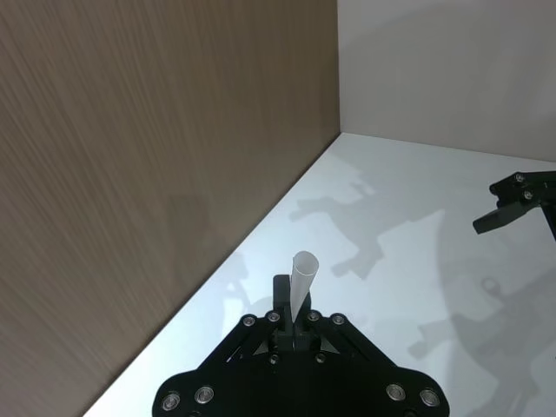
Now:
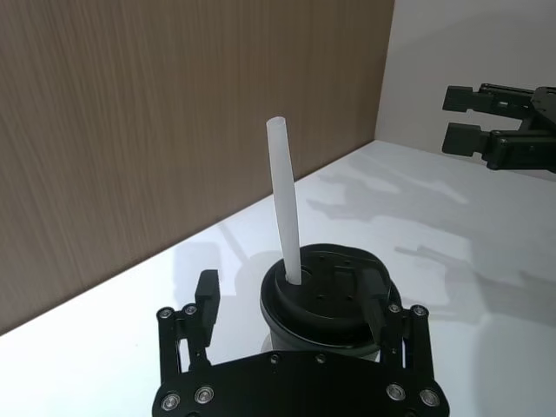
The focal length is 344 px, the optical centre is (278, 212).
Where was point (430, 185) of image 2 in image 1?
[399, 182]
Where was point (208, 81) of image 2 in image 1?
[178, 169]
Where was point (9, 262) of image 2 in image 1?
[54, 385]
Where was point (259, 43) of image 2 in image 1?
[216, 113]
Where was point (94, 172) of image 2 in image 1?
[101, 289]
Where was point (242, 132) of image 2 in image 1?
[218, 191]
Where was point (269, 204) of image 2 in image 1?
[256, 239]
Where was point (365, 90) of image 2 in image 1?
[324, 95]
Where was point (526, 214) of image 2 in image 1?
[486, 201]
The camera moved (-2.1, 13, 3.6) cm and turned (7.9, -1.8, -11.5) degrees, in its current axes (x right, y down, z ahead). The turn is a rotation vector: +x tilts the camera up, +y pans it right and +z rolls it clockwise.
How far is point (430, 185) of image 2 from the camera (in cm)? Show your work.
In image 1: (399, 182)
Lens distortion: small
Corrected for the turn = (399, 182) rotated by (-7.9, 1.8, 11.5) degrees = (410, 255)
Disparity in y = 255 − 185 = 70 px
Pixels from centre = 255 − 212 = 43 px
Depth = (focal length × move down − pixels from centre × move ahead) / disparity = (344 × 13 − 43 × 3.6) / 70 = (4472 − 154.8) / 70 = 4317.2 / 70 = 61.7 cm
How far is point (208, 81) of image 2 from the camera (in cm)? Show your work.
In image 1: (178, 169)
Lens distortion: small
Corrected for the turn = (178, 169) rotated by (-7.9, 1.8, 11.5) degrees = (196, 199)
Disparity in y = 199 − 81 = 118 px
Pixels from centre = 199 − 212 = -13 px
Depth = (focal length × move down − pixels from centre × move ahead) / disparity = (344 × 13 − (-13) × 3.6) / 118 = (4472 − (-46.8)) / 118 = 4518.8 / 118 = 38.3 cm
